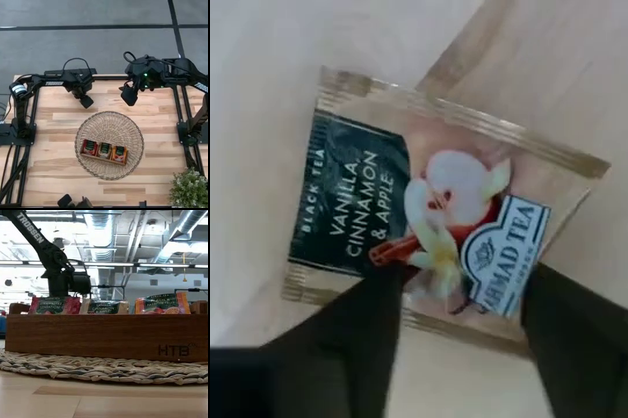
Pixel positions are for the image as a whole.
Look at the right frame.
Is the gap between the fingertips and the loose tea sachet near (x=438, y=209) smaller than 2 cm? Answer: no
